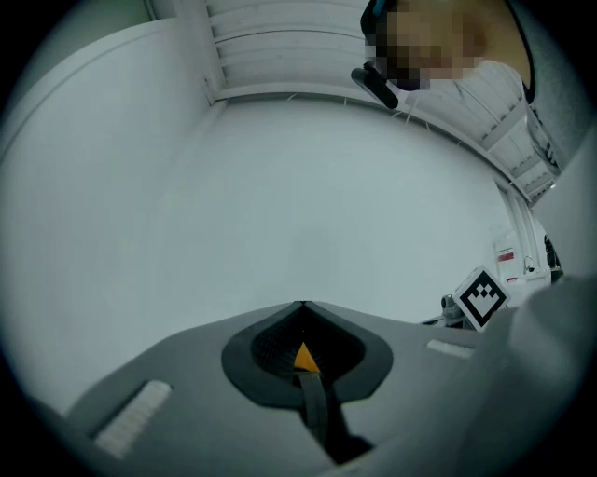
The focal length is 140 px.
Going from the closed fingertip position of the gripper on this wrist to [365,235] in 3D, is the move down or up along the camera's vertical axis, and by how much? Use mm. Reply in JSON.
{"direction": "up", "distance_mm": 64}

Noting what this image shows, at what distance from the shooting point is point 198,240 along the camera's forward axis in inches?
25.64

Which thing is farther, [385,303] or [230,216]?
[230,216]

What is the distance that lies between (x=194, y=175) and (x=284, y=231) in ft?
2.43

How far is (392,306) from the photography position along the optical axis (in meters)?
0.58

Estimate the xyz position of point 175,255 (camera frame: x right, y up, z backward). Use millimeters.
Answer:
(-678, -102, -620)

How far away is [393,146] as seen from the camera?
0.92 m

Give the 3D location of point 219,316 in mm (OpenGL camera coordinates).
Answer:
(-375, -370, -555)

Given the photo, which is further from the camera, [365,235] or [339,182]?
[339,182]

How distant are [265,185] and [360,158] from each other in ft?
2.18

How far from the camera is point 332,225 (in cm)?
70.2

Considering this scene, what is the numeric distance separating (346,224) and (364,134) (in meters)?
0.85

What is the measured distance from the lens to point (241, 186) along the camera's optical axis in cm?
75.2

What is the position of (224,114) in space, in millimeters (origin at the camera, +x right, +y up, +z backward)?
(-730, 1191, -1000)

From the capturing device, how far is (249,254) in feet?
2.12

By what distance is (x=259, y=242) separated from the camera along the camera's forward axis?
0.67 m

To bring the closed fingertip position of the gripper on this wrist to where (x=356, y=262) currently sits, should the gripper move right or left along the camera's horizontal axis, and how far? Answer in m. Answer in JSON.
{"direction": "right", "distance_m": 0.267}

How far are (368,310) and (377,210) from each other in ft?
1.77

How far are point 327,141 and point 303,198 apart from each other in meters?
0.54

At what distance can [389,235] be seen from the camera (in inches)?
27.40

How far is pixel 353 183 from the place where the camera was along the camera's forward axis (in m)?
0.78

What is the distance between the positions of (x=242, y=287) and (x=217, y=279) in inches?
5.32

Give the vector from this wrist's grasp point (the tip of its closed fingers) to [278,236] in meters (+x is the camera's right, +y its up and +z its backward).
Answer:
(-0.113, 0.059, -0.568)

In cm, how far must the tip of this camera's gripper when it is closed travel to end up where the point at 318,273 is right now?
54.0
